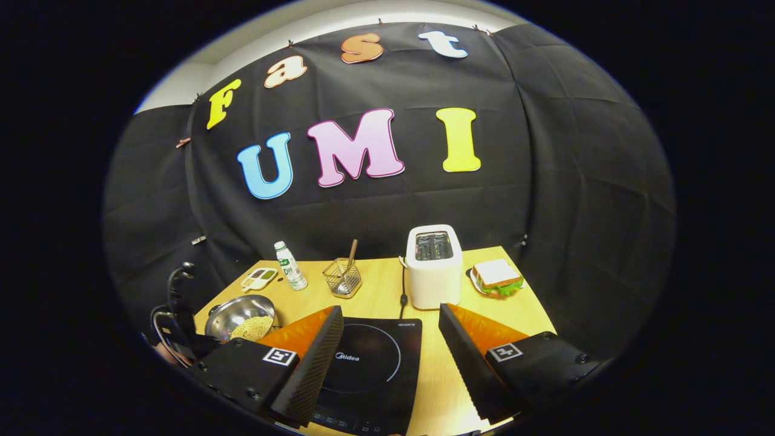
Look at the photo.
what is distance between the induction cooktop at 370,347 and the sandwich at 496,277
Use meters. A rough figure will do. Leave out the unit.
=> 0.35
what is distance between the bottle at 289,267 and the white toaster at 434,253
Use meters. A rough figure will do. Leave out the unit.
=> 0.46
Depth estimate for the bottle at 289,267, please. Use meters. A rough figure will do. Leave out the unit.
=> 0.57
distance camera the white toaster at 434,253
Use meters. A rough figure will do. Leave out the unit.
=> 0.43
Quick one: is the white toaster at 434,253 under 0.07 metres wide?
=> no
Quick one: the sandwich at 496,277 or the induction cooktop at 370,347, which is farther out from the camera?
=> sandwich
